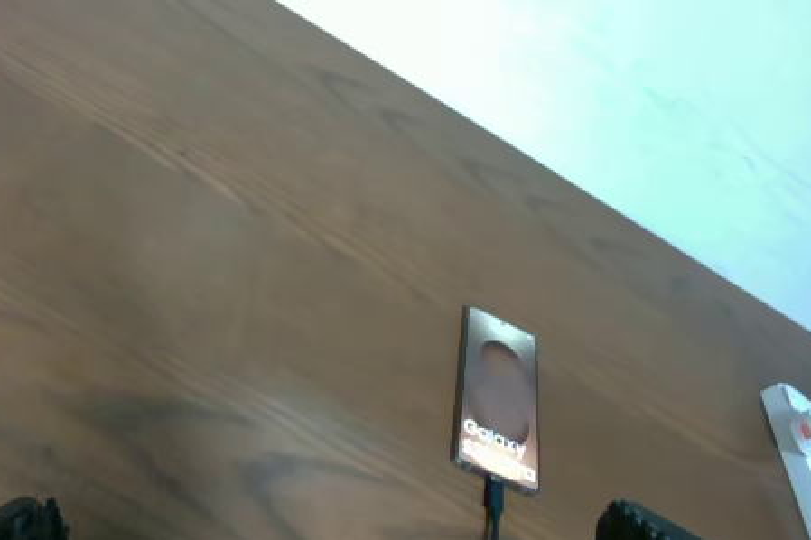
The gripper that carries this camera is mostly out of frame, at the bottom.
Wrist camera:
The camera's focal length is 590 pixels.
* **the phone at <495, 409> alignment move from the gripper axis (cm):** 13.8 right, 20.4 down
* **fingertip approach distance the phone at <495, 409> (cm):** 33.8
